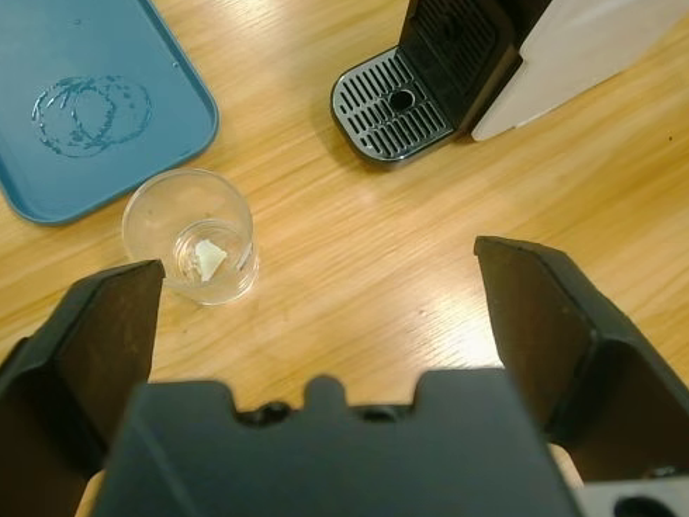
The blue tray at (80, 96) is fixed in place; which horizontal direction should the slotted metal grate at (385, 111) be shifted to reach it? left
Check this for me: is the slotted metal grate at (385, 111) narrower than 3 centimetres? no
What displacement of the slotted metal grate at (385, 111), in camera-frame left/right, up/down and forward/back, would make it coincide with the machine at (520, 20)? right: 5.4 centimetres, up: 0.6 centimetres, back: 10.0 centimetres
